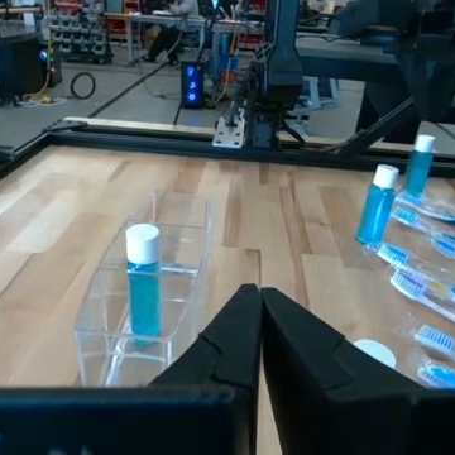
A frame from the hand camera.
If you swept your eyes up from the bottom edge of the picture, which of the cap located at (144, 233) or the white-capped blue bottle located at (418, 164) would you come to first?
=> the cap
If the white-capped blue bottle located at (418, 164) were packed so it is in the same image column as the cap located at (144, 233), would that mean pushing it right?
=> no
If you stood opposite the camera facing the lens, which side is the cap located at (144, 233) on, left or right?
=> right
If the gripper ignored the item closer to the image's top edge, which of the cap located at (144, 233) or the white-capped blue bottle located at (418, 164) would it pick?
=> the cap
